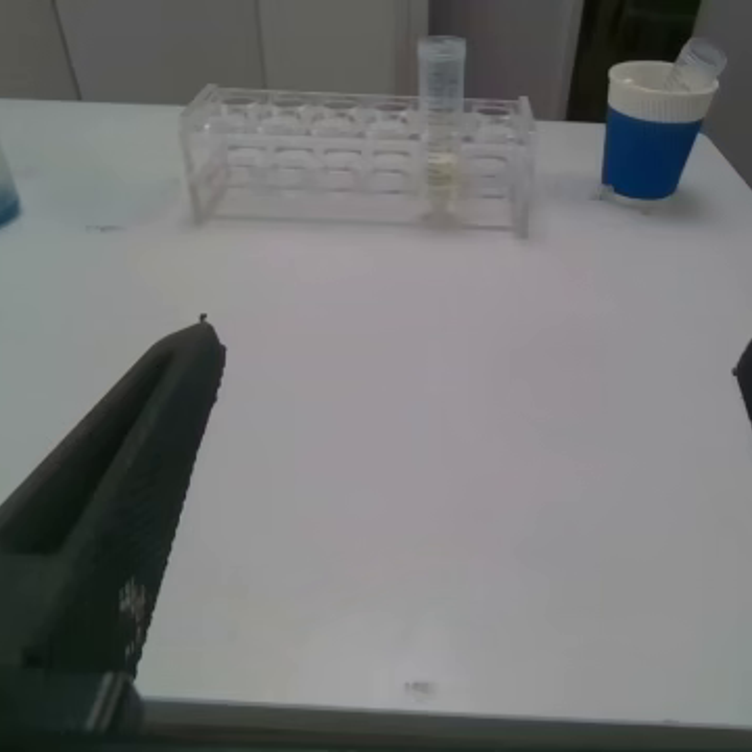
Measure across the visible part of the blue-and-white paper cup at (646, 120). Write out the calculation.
True size ≈ 10.1 cm
Edges: (617, 192), (670, 62)
Apparent size = √((670 − 617)² + (192 − 62)²) = 140 px
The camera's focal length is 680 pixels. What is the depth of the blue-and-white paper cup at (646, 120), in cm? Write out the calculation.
Distance = focal length × true size ÷ apparent size = 680 × 10.1 ÷ 140 = 49.1 cm
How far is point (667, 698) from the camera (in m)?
0.231
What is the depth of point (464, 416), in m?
0.338
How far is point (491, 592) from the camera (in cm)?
26.1
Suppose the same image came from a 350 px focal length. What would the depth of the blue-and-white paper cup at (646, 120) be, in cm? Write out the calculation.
Distance = focal length × true size ÷ apparent size = 350 × 10.1 ÷ 140 = 25.2 cm
